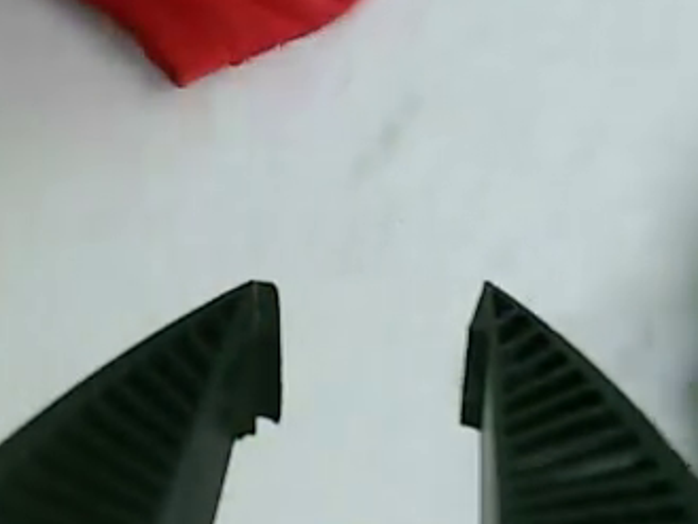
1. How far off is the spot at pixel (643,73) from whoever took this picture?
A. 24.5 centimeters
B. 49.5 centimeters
A. 24.5 centimeters
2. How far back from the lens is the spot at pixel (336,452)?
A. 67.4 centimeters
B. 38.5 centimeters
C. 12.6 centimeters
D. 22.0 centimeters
D. 22.0 centimeters
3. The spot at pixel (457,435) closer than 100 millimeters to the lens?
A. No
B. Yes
A. No
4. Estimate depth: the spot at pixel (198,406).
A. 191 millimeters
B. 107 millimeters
B. 107 millimeters
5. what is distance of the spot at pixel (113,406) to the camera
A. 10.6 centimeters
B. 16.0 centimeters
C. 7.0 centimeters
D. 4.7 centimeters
A. 10.6 centimeters
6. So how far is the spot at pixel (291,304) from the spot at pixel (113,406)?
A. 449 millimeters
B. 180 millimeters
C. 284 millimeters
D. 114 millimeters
D. 114 millimeters
